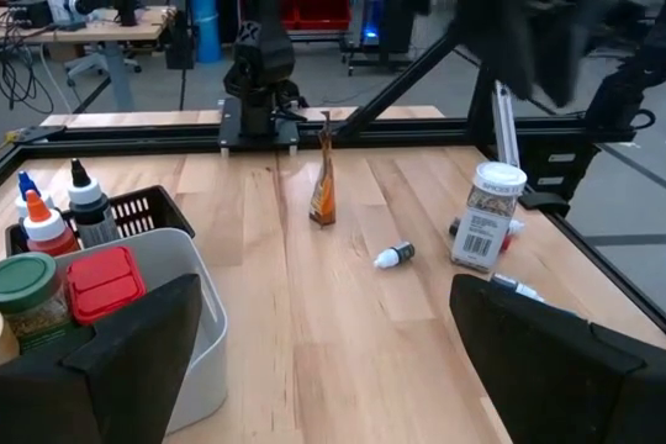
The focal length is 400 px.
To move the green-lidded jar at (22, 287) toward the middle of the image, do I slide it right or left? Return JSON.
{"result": "right"}

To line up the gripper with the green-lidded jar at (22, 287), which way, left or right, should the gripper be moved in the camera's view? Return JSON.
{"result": "left"}

